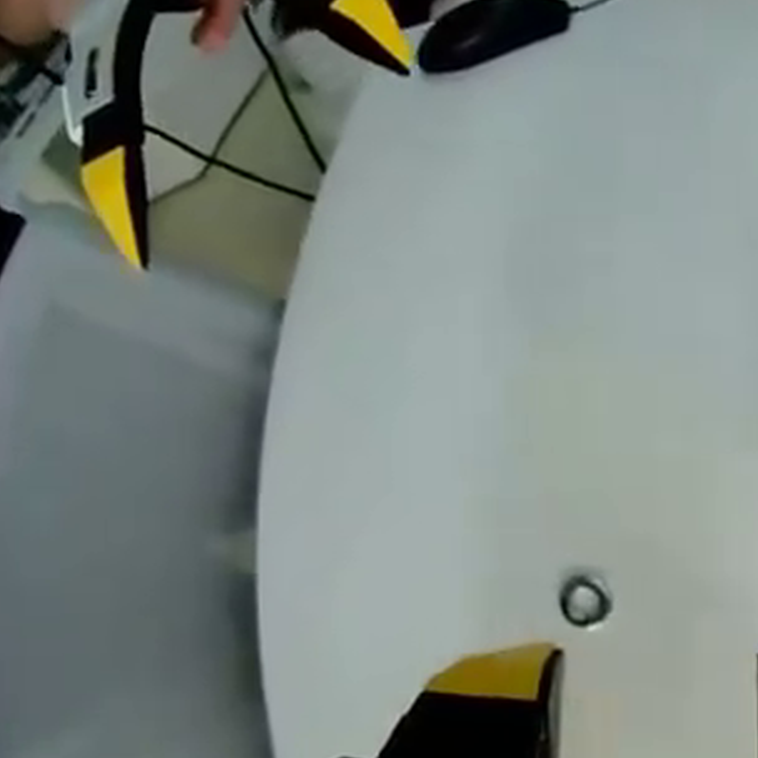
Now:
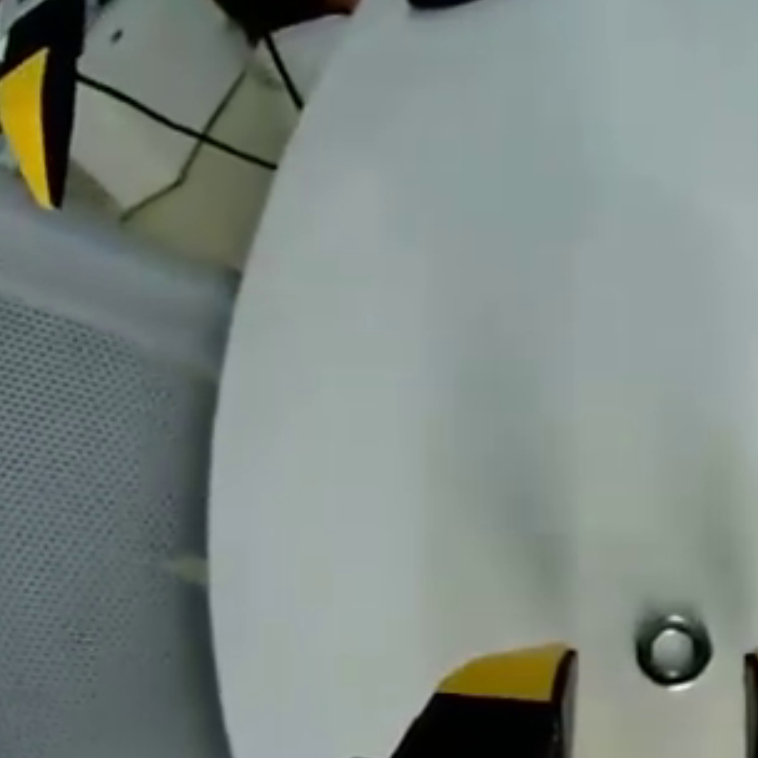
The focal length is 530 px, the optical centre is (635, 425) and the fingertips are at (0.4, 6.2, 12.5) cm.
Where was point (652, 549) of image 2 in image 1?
[570, 542]
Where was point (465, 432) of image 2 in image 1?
[449, 448]
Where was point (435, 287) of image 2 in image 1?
[435, 332]
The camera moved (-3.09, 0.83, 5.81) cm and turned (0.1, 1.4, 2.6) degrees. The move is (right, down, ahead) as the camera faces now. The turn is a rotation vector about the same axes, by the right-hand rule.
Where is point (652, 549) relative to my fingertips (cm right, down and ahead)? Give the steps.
Same point in image 1: (570, 542)
Lens distortion: small
Without the rotation = (570, 542) rotated by (-0.1, -1.4, -2.6) degrees = (562, 546)
Shift in x = 562 − 652 = -90 px
Pixels from centre = 562 − 635 = -73 px
Depth = (focal length × move right − pixels from centre × move ahead) / shift = (530 × (-3.09) − (-73) × 5.81) / (-90) = (-1637.7 − (-424.13)) / (-90) = -1213.57 / (-90) = 13.5 cm
Right of the camera = (x − centre x) × depth / focal length = (652 − 635) × 13.5 / 530 = 0.4 cm
Down from the camera = (y − centre y) × depth / focal length = (549 − 425) × 13.5 / 530 = 3.2 cm
Offset = (right, down, depth) − fingertips = (0.4, 3.2, 13.5) − (0.4, 6.2, 12.5) = (0.0, -3.0, 1.0) cm
Between the fingers? no
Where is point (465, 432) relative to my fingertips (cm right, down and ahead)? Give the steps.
Same point in image 1: (449, 448)
Lens distortion: too large to triangulate
Depth by eye ≈ 14.5 cm
Right of the camera = (x − centre x) × depth / focal length = (465 − 635) × 14.5 / 530 = -4.7 cm
Down from the camera = (y − centre y) × depth / focal length = (432 − 425) × 14.5 / 530 = 0.2 cm
Offset = (right, down, depth) − fingertips = (-4.7, 0.2, 14.5) − (0.4, 6.2, 12.5) = (-5.1, -6.0, 2.0) cm
Between the fingers? no
